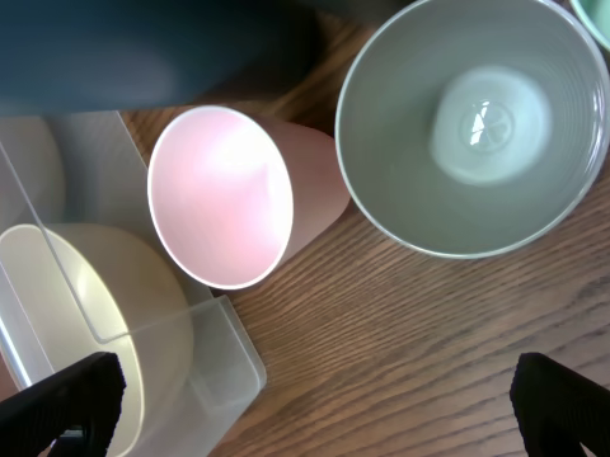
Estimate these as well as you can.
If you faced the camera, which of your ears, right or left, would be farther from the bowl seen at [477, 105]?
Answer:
right
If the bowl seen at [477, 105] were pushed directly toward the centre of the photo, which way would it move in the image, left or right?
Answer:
left
